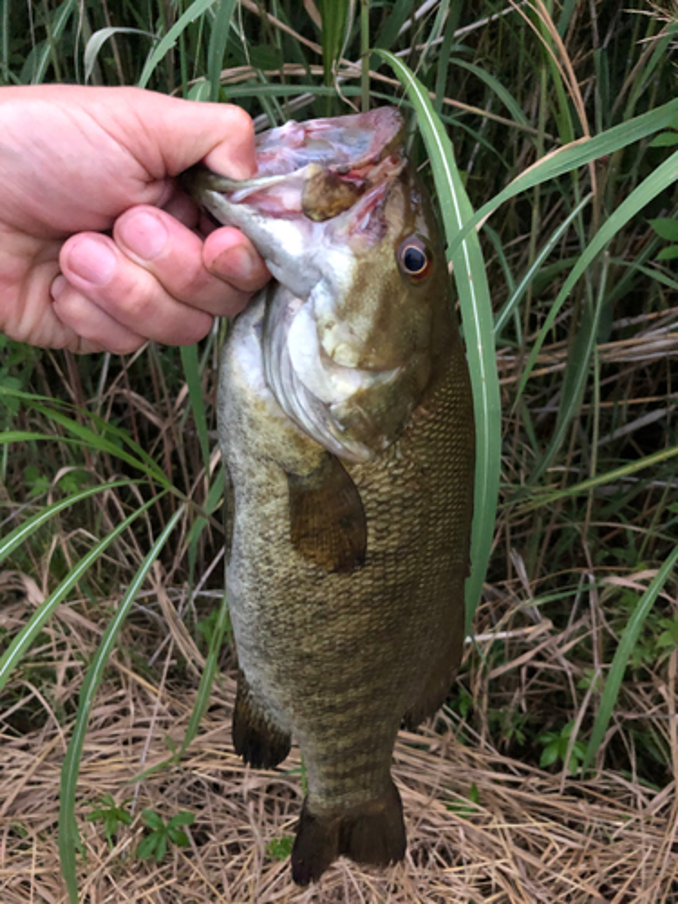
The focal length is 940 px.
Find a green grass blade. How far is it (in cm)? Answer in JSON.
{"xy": [470, 322], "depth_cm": 41.9}
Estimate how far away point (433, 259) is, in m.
0.421
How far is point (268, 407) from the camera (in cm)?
44.3
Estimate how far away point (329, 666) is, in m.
0.496
